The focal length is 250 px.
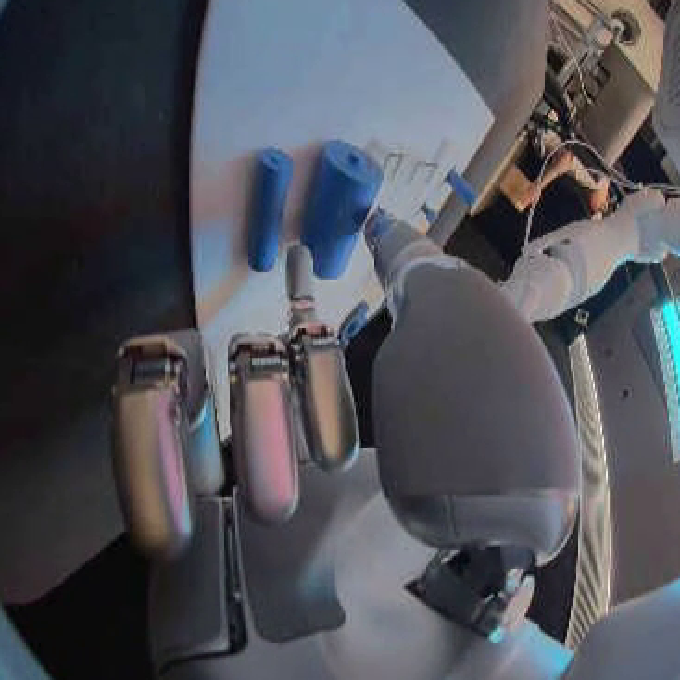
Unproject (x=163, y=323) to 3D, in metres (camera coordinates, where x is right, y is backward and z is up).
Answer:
(-0.095, -0.117, 0.005)

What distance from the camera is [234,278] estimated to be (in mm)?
133

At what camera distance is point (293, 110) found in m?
0.085

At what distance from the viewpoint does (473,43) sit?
11.6 cm

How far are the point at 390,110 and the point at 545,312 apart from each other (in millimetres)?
365

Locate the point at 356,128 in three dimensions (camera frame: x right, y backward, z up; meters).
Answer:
(0.008, -0.117, 0.093)

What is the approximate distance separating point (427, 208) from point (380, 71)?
18.6 centimetres

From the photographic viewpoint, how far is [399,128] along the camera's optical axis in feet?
0.462

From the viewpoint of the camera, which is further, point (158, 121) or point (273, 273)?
point (273, 273)

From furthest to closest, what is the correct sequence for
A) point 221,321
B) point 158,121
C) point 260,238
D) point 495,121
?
point 495,121
point 221,321
point 260,238
point 158,121

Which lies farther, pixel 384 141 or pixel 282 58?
pixel 384 141

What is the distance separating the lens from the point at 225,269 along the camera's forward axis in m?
0.123

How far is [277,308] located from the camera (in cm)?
19.1

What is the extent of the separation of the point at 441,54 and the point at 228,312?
0.639 ft

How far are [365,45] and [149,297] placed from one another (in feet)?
0.451

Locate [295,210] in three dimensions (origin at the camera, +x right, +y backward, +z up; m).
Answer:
(-0.026, -0.131, 0.058)

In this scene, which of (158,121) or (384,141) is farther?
(384,141)

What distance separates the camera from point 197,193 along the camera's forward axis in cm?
8.2

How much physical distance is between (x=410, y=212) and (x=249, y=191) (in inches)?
7.68

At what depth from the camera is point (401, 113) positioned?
0.131 m

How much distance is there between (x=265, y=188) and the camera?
89 mm

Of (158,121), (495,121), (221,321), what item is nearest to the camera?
(158,121)

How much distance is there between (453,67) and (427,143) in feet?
0.197
